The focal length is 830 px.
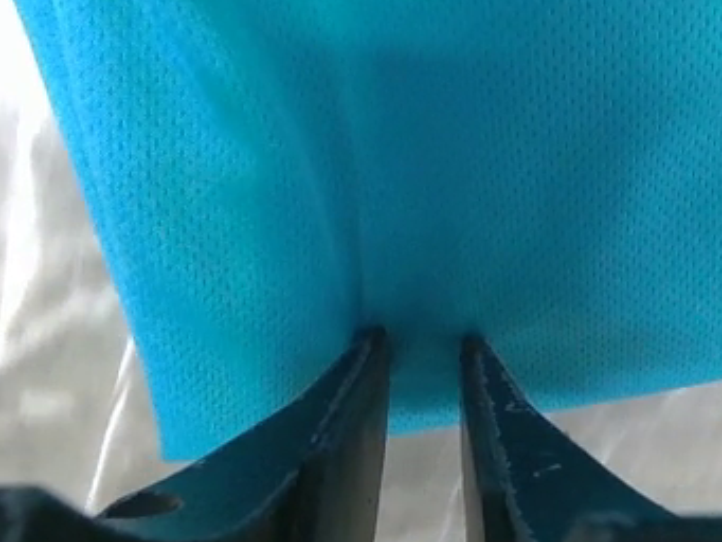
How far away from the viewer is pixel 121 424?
159 mm

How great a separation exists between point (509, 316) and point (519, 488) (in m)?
0.07

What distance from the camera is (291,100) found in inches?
4.76

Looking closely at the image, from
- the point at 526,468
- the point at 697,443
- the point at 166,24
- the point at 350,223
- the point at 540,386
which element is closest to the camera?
the point at 526,468

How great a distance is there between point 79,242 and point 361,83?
0.171 ft

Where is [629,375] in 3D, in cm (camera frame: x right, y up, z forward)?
(5.2, -2.0, 15.5)

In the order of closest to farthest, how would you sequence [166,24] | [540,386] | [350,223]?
[166,24] < [350,223] < [540,386]

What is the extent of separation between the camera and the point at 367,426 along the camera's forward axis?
11.4 cm

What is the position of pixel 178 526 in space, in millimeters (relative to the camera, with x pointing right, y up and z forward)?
(-15, -21, 70)

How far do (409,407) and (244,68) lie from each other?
7.1 centimetres

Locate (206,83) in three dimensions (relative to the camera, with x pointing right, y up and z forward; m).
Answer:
(-0.021, 0.026, 0.117)

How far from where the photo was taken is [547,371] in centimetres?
15.2

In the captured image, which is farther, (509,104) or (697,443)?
(697,443)

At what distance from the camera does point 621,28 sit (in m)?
0.12

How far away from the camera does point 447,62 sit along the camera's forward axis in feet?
0.40

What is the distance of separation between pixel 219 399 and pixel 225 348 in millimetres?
11

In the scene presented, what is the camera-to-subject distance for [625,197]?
13.3 centimetres

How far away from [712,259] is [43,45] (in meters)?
0.11

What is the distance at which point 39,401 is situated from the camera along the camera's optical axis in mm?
154

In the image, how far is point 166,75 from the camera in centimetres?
11.7

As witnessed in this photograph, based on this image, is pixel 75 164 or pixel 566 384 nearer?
pixel 75 164

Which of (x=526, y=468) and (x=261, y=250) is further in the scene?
(x=261, y=250)
